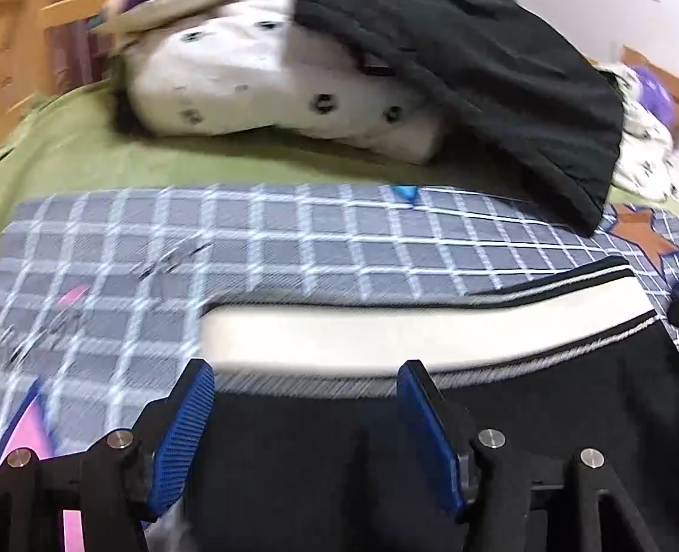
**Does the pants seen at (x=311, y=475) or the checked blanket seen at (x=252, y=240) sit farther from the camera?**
The checked blanket

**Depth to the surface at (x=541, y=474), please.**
68 millimeters

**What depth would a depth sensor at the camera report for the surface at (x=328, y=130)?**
433 millimeters

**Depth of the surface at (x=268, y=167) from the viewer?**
421 millimeters

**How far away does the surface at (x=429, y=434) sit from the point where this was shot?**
85 millimeters

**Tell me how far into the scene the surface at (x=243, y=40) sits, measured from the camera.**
357 millimeters

